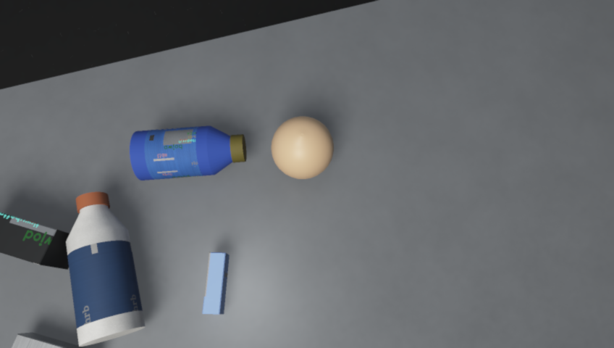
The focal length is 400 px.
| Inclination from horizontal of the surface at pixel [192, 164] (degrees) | 51 |
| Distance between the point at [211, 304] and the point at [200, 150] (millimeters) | 152 |
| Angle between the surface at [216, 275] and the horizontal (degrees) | 0 |
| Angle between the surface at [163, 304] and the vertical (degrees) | 90 |
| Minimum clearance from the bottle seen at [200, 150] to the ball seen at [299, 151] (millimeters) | 29 |
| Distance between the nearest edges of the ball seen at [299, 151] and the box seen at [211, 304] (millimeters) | 101 |
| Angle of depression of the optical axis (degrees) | 71 |
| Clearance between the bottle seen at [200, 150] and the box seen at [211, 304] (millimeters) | 81 |
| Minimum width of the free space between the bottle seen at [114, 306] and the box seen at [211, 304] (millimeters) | 54 |
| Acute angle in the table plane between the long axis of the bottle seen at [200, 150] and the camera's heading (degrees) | 86 |
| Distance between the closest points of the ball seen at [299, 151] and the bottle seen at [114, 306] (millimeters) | 165 |
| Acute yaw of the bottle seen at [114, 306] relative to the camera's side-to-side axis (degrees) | 72 |
